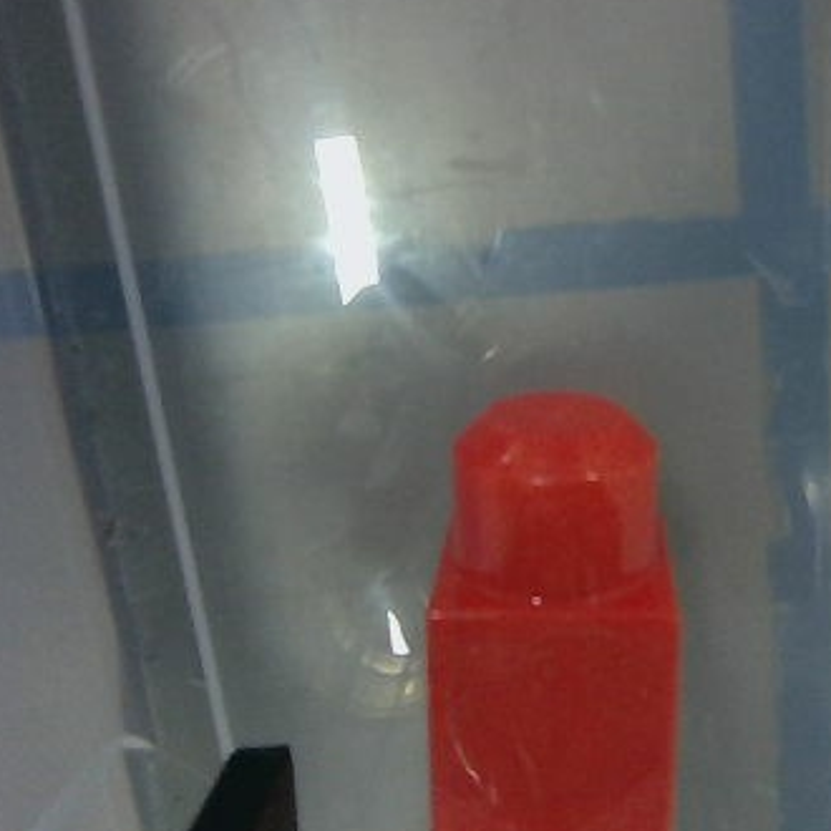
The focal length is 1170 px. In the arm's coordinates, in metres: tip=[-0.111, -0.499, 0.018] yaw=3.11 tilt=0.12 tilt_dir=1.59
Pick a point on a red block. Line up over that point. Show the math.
Red block: at (552, 663)
Where the gripper would land: (643, 768)
Gap right in the picture ≈ -0.012 m
Gap up in the picture ≈ 0.025 m
Picture right, in the arm's axes = (cos(yaw), sin(yaw)) = (cos(3.11), sin(3.11)) = (-1.000, 0.032)
Picture up, in the arm's axes = (-sin(yaw), cos(yaw)) = (-0.032, -1.000)
Move = gap right * picture right + gap up * picture up = -0.012 * (-1.000, 0.032) + 0.025 * (-0.032, -1.000) = (0.011, -0.025) m
New position = tip + move = (-0.111, -0.499) + (0.011, -0.025) = (-0.100, -0.524) m
Distance to move = sqrt(0.011^2 + (-0.025)^2) = 0.027 m
Lined up before moving (within 0.02 m)? 0.027 >= 0.02, so no
